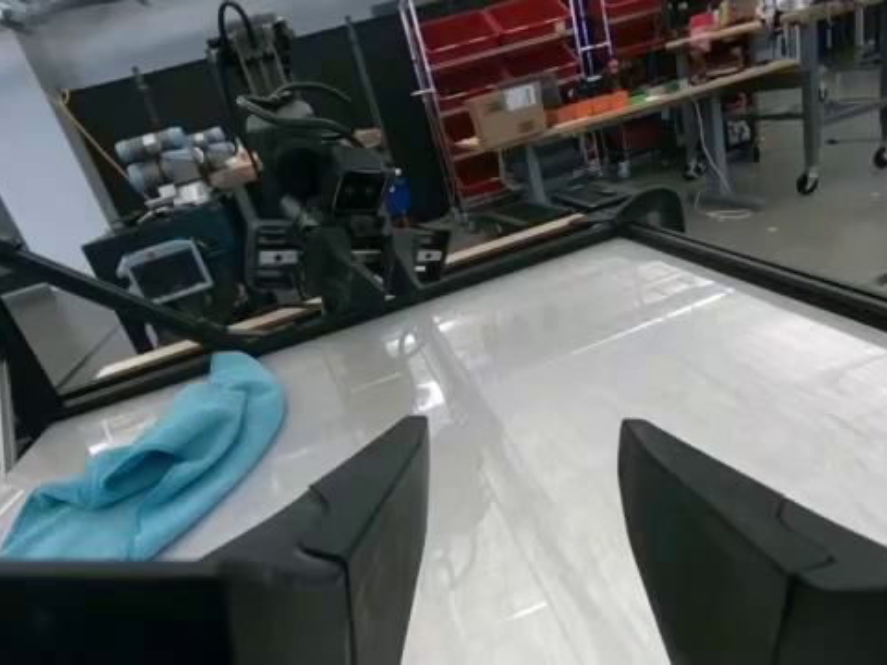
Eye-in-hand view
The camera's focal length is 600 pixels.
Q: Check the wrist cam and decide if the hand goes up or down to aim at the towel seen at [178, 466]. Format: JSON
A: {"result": "down"}
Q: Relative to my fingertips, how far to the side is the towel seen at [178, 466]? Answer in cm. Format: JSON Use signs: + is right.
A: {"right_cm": -23.6}
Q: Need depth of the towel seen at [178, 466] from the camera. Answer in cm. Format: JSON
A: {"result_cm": 45.2}
